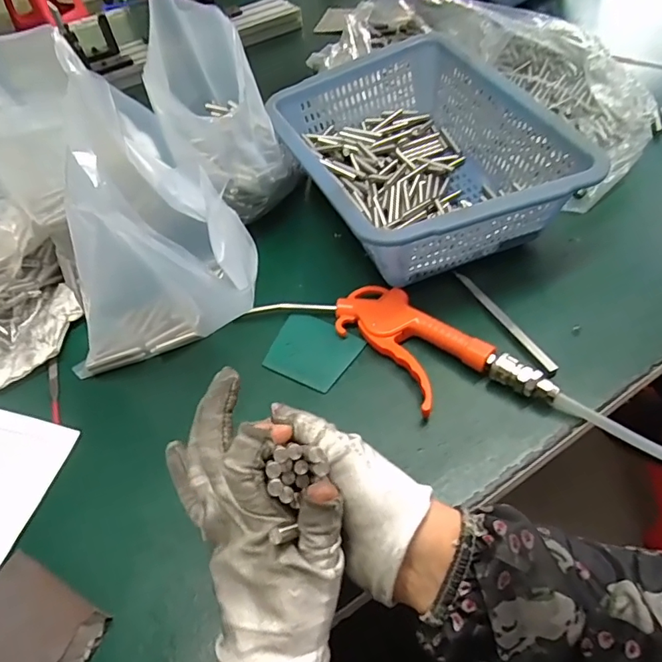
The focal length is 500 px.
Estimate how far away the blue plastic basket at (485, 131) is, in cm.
51.6
